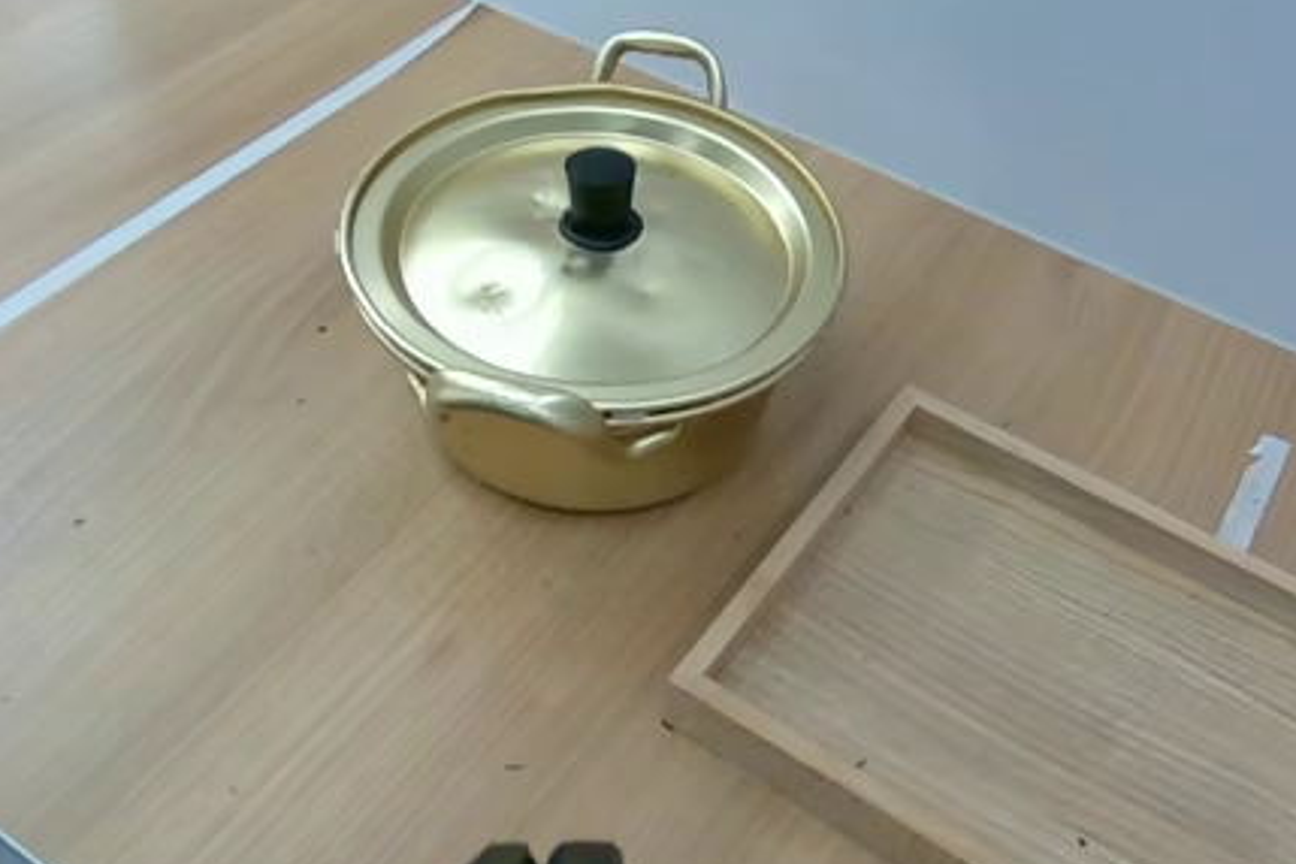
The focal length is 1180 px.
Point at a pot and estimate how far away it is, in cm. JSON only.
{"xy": [596, 267], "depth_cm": 38.2}
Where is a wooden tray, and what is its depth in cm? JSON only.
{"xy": [1294, 832], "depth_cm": 35.3}
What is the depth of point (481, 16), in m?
0.610
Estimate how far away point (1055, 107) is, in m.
0.488
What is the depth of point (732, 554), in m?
0.413
